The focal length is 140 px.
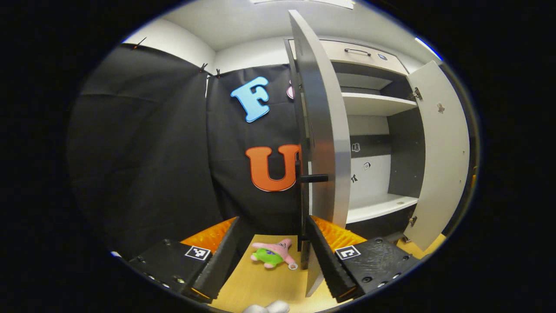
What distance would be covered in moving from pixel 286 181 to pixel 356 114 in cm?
51.1

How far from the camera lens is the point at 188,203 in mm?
614

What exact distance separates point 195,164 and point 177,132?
0.764ft

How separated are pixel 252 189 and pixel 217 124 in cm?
49.2

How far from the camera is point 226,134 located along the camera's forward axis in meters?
0.773

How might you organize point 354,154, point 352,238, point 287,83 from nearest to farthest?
point 352,238 → point 354,154 → point 287,83

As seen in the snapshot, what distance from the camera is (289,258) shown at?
431 millimetres

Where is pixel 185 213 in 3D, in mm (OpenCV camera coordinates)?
(-496, 342, 581)

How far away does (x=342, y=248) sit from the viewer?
7.6 centimetres

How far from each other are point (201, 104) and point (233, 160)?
0.475 meters

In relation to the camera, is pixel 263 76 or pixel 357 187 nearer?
pixel 357 187

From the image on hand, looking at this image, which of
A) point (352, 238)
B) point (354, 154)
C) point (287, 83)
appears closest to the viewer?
point (352, 238)

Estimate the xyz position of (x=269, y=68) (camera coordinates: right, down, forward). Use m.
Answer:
(-0.042, -0.664, 0.725)

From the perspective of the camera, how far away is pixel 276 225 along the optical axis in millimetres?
761

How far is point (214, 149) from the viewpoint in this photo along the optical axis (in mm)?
781

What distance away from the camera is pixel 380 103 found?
1.009 feet

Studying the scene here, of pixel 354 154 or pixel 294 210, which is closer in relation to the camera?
pixel 354 154

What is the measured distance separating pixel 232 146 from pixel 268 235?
625 mm

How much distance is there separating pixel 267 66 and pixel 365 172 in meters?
0.894

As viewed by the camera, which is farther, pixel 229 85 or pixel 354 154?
pixel 229 85

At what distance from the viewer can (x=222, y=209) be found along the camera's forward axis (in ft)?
2.570

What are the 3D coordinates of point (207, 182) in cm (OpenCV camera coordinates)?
(-42.0, 16.7, 76.1)

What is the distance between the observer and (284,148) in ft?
2.406
